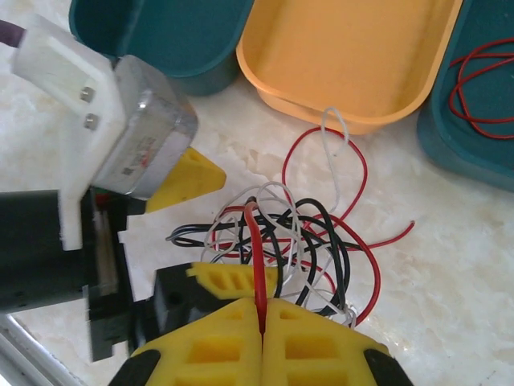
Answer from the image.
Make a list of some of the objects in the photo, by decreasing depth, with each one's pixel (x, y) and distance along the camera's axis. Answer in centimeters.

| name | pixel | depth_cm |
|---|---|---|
| teal plastic bin | [193, 43] | 33.5 |
| orange plastic bin | [376, 62] | 31.3 |
| white wire | [209, 245] | 30.2 |
| white wire | [295, 233] | 28.4 |
| teal plastic bin | [450, 141] | 23.5 |

